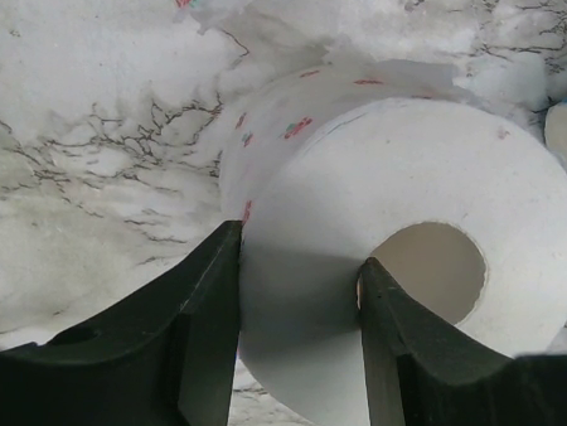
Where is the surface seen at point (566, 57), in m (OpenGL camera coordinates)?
(0.145, 0.080, -0.238)

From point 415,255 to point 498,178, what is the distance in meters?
0.032

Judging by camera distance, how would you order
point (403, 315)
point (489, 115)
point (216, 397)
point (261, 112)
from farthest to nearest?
point (261, 112), point (489, 115), point (403, 315), point (216, 397)

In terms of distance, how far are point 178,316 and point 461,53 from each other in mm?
203

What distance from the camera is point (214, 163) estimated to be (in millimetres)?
237

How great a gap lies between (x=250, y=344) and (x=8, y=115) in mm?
172

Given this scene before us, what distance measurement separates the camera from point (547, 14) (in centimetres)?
23.0

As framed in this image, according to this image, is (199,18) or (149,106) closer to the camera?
(199,18)

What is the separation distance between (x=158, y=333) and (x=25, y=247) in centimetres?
19.1

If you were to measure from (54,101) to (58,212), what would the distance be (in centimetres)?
5.1

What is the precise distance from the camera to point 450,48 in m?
0.230

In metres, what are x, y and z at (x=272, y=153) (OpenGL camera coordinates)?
(-0.003, 0.017, -0.140)

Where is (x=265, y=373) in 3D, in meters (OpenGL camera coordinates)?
(-0.005, -0.046, -0.144)

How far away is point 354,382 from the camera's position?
0.488ft

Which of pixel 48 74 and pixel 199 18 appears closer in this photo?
pixel 199 18

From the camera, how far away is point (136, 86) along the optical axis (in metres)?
0.221

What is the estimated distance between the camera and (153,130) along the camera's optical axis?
0.749ft

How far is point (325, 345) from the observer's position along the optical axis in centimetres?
14.3

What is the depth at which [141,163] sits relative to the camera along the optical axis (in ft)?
0.764

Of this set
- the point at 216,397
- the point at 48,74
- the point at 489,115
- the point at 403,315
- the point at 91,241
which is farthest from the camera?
the point at 91,241

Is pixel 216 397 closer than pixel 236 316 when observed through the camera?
Yes

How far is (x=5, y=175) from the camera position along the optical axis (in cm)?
22.8

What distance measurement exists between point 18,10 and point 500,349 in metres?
0.222
